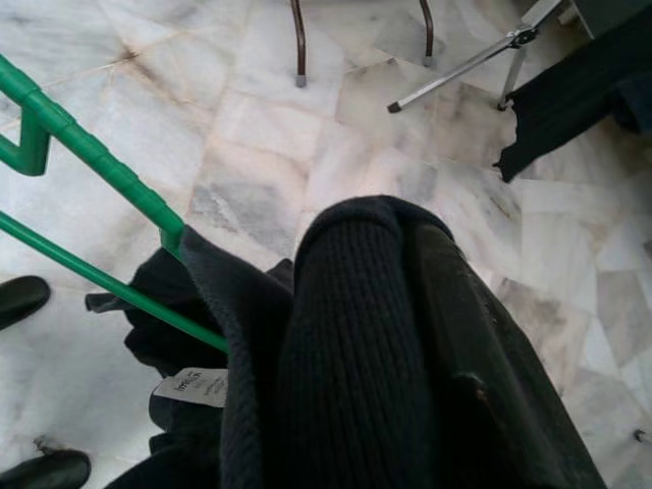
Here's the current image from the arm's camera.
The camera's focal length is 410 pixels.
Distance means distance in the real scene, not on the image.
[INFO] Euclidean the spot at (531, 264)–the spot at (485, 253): 17.3 centimeters.
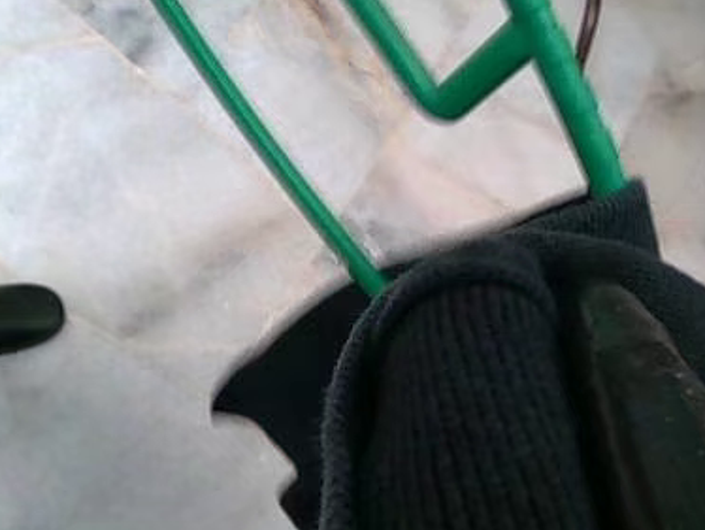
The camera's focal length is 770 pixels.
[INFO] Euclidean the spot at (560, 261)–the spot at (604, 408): 2.8 centimeters.
